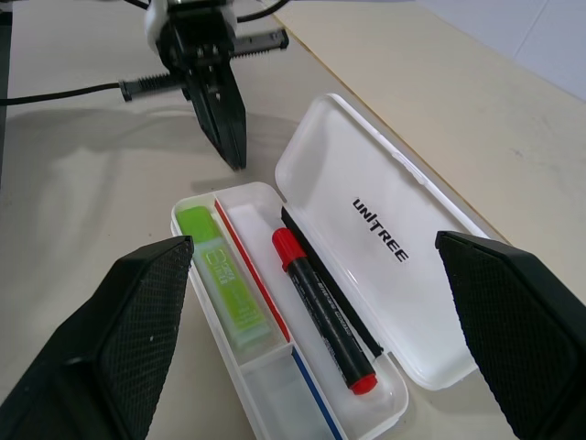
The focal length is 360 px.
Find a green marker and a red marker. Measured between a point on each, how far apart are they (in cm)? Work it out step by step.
Green marker: pixel (244, 324), depth ≈ 22.5 cm
Red marker: pixel (354, 367), depth ≈ 20.6 cm
Difference across the image ≈ 6.8 cm
Depth difference = 22.5 - 20.6 = 1.9 cm
Distance = sqrt(difference across the image^2 + depth difference^2) = sqrt(6.8^2 + 1.9^2) = 7.1 cm
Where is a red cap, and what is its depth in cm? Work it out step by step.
Location: (287, 247)
Opposite edges: (278, 252), (296, 240)
Apparent size = sqrt((296 - 278)^2 + (252 - 240)^2) = 22 px
Physical size ≈ 1.6 cm
Depth = focal length * physical size / apparent size = 360 * 1.6 / 22 = 26.2 cm
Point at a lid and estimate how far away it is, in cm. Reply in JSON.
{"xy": [371, 214], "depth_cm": 23.4}
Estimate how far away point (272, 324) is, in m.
0.233
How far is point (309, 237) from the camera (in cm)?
27.0
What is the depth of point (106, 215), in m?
0.278
